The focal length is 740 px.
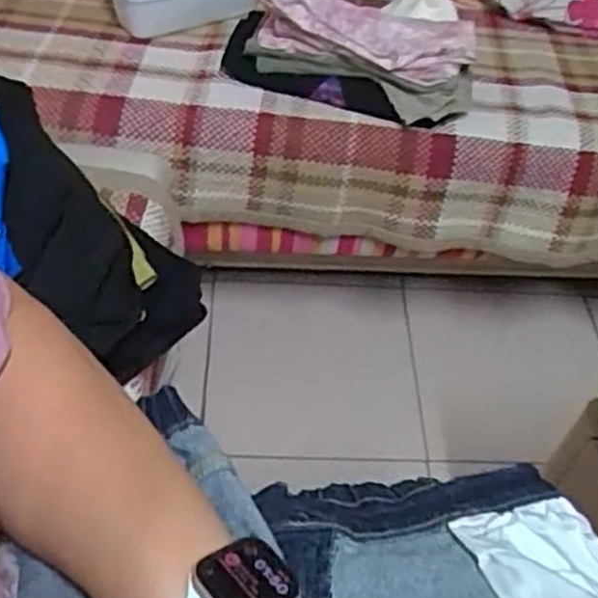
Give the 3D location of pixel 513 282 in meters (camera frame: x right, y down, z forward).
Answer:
(0.359, -0.031, 1.225)

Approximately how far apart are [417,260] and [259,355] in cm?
30.4

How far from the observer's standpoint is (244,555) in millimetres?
341

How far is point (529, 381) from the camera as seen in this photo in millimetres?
1061

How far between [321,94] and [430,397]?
0.499 m

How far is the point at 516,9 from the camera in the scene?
105.2cm

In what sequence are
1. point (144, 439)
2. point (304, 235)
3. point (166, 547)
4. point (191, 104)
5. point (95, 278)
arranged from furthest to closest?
point (304, 235) → point (191, 104) → point (95, 278) → point (144, 439) → point (166, 547)

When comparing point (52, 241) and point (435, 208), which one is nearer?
point (52, 241)

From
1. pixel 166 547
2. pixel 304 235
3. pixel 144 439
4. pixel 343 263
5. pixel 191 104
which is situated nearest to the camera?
pixel 166 547

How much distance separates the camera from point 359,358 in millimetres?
1166

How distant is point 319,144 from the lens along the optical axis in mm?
869

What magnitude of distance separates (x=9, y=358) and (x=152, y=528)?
4.21 inches

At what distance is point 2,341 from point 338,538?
0.649ft

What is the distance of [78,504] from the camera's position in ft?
1.123

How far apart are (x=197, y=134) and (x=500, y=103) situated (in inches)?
15.43

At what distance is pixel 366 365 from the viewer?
1.166 meters

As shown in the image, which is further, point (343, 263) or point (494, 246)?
point (343, 263)

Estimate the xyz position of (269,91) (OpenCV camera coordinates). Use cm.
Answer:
(-3.6, -25.7, 88.6)

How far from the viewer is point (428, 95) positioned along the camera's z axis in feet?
2.805

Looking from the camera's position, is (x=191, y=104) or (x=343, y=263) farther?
(x=343, y=263)

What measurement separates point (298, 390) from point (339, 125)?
0.489 metres

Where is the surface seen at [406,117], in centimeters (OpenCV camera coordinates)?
(13.0, -22.0, 86.8)

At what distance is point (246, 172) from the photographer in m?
0.870
